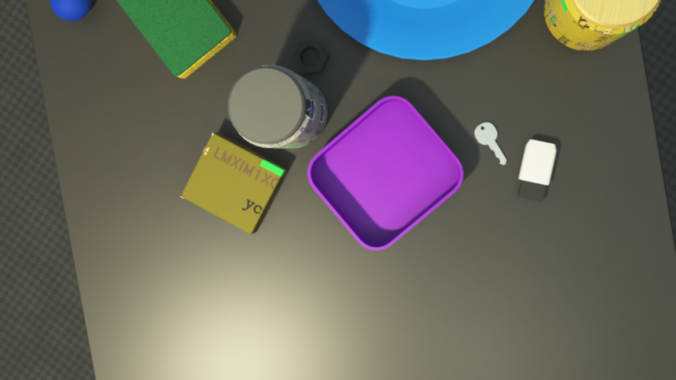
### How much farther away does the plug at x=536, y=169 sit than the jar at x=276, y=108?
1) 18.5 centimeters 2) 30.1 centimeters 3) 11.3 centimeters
3

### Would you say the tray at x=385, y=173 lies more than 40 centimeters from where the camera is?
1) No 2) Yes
2

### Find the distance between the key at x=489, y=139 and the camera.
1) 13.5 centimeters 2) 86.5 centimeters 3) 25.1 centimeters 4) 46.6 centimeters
2

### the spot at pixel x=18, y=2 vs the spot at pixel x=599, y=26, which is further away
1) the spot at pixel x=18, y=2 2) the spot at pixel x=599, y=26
1

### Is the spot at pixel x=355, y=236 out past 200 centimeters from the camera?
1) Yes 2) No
2

